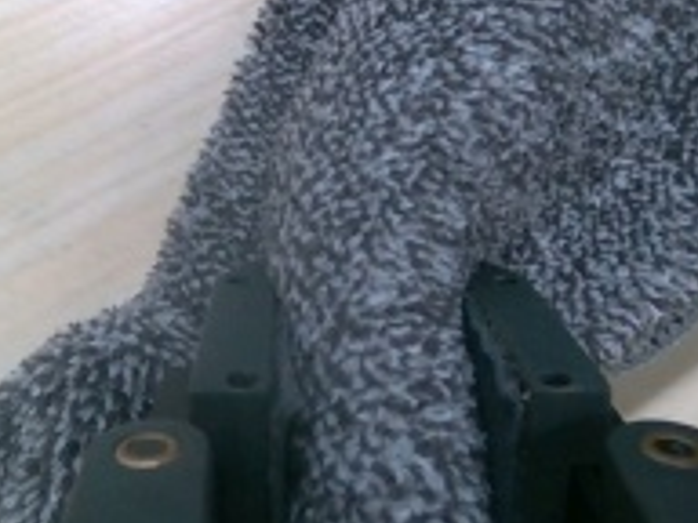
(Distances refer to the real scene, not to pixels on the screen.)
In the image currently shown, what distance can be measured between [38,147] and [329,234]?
90 millimetres

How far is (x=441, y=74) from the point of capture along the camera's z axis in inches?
3.67

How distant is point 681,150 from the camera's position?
0.352ft

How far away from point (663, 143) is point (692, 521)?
0.060 m

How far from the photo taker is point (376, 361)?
82 mm

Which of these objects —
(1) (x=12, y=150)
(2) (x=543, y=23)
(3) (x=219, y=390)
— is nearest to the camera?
(3) (x=219, y=390)

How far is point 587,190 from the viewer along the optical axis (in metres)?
0.107

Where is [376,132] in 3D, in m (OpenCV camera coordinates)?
(0.003, -0.015, 0.092)

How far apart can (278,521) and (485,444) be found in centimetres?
2.2

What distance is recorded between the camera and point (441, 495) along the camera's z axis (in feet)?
0.249

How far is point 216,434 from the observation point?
7.4 cm

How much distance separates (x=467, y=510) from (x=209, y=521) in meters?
0.027

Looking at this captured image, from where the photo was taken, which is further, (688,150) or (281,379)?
(688,150)

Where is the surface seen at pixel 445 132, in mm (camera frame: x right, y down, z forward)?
(11, -15, 92)

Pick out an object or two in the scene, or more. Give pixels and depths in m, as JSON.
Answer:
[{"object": "fluffy grey cloth", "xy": [536, 150], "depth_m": 0.097}]

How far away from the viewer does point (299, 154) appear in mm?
98

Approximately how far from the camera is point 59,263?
14.4 cm

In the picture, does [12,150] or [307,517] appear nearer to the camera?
[307,517]
